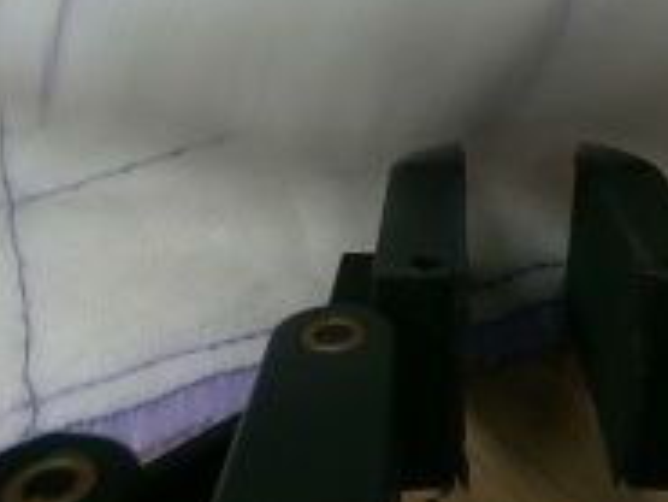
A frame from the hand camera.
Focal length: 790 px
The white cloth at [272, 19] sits 10.5 cm from the camera.
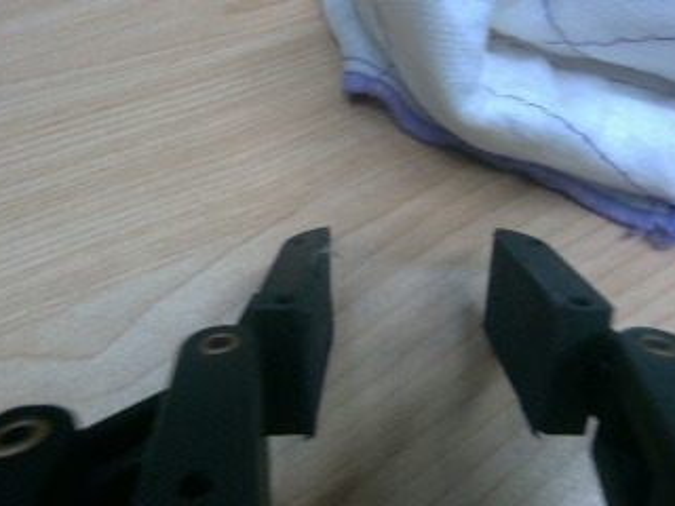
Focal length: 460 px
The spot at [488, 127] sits 9.8 cm from the camera.
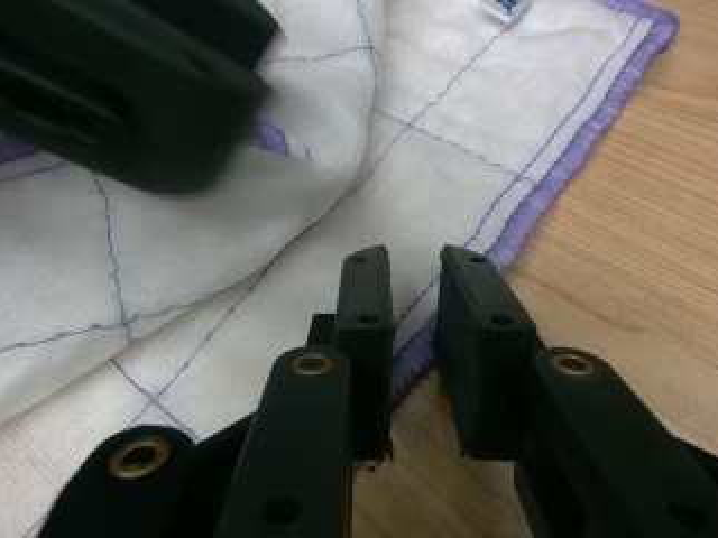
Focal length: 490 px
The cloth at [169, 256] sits 11.4 cm from the camera.
